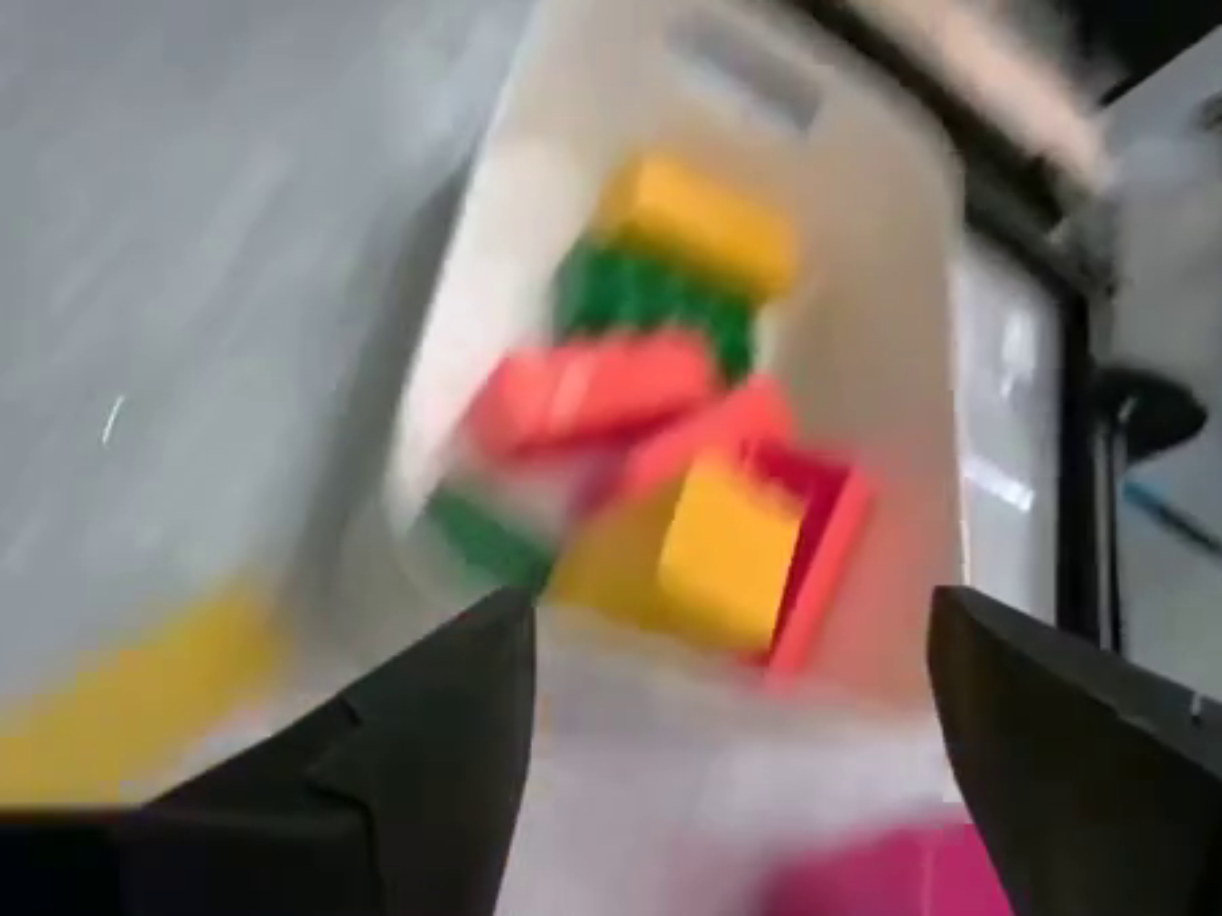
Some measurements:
From the camera, how far is the white bin near column 703, row 79?
a) 0.651m b) 0.274m c) 0.422m
=> b) 0.274m
how big is the yellow block near column 667, row 207 lengthwise
a) 0.041m b) 0.024m c) 0.068m
=> c) 0.068m
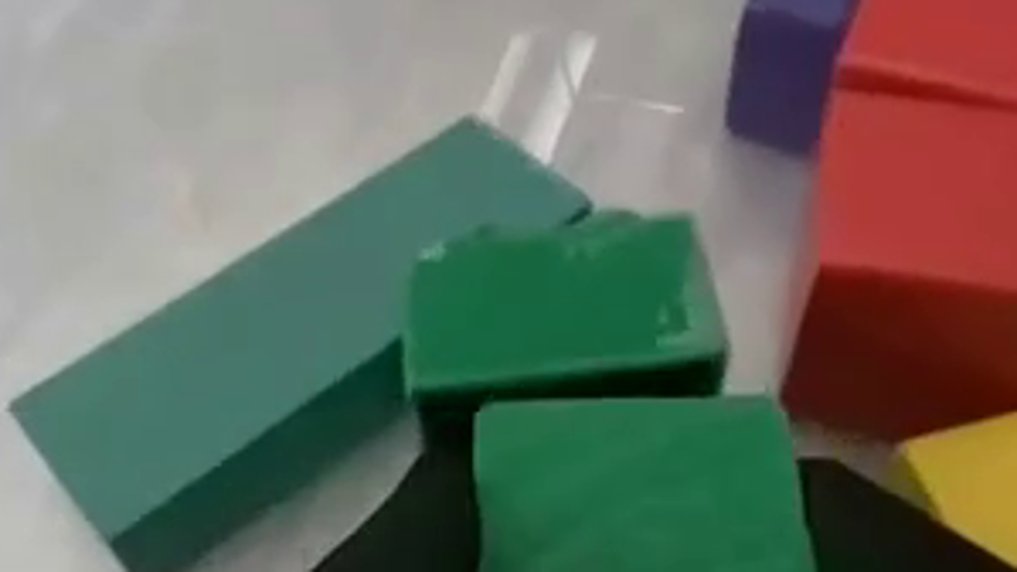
From the camera, how far is the red block near column 950, row 270?
a) 0.116m b) 0.188m c) 0.072m d) 0.044m
=> a) 0.116m
how big is the small green block near column 573, row 311 lengthwise
a) 0.031m b) 0.020m c) 0.013m
=> a) 0.031m
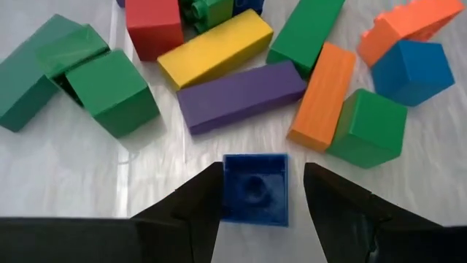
From the camera, how far is the red block near column 153, row 14?
a) 0.017m b) 0.034m c) 0.135m d) 0.067m
=> c) 0.135m
